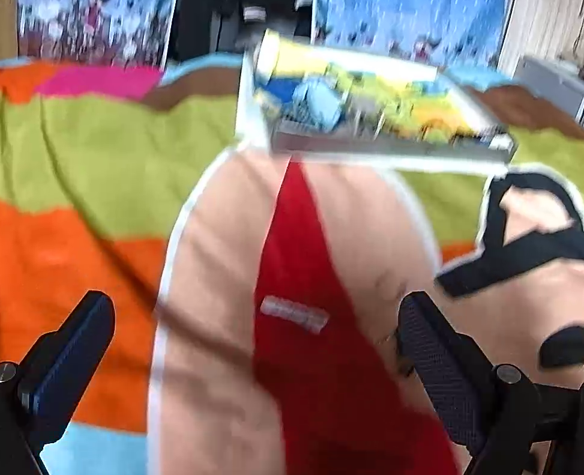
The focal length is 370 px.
What's the z-distance of the spot at pixel column 391, row 47 from the camera? Don't use digits.
=> One hundred two centimetres
Say which is nearer to the lens: the spot at pixel column 51, row 367 or the spot at pixel column 429, row 102.
=> The spot at pixel column 51, row 367
Please report the distance between the lens and the spot at pixel column 442, row 332. Don't use digits.
=> Nine centimetres
